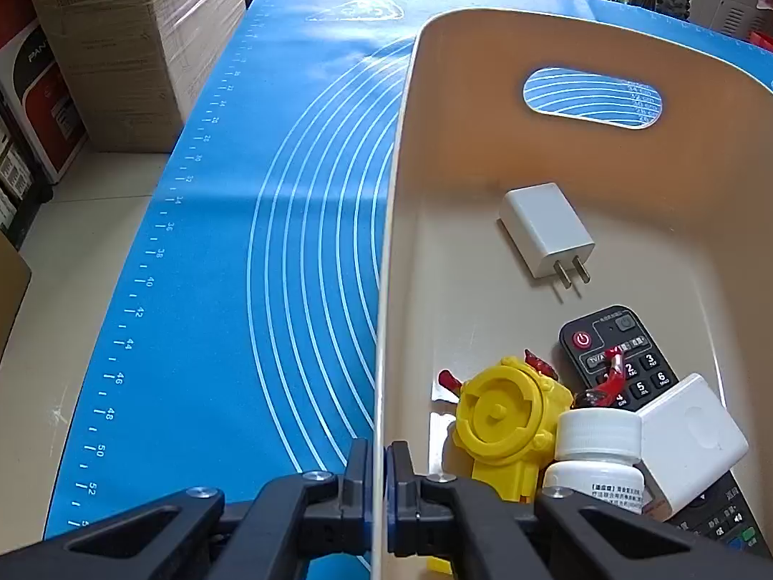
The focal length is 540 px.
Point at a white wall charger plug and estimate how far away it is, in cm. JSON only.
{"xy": [546, 240], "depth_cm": 26.8}
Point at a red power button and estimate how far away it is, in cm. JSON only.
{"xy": [582, 339], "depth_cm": 24.5}
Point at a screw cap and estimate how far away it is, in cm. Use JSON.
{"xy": [600, 450], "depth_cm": 17.1}
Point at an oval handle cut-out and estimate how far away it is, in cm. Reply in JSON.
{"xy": [593, 99], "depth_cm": 37.3}
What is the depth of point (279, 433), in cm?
24.0
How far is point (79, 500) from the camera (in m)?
0.22
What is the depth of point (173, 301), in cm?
27.4
